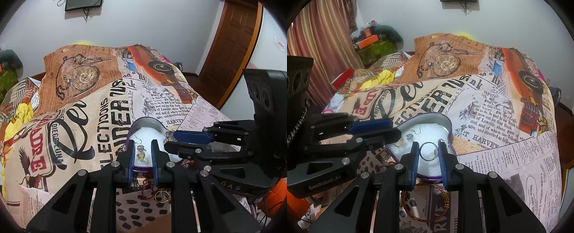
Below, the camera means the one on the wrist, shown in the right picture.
Operator: camera to the tin at pixel (430, 120) distance pls
Robot: Around 17.7 cm.
Operator: How much greater is the camera distance to the surface at (473, 91) than to the surface at (433, 125)?
Robot: Around 5.2 cm.
Operator: Which is farther from the spot the photo was taken from, the surface at (490, 127) or the surface at (402, 194)?
Robot: The surface at (490, 127).
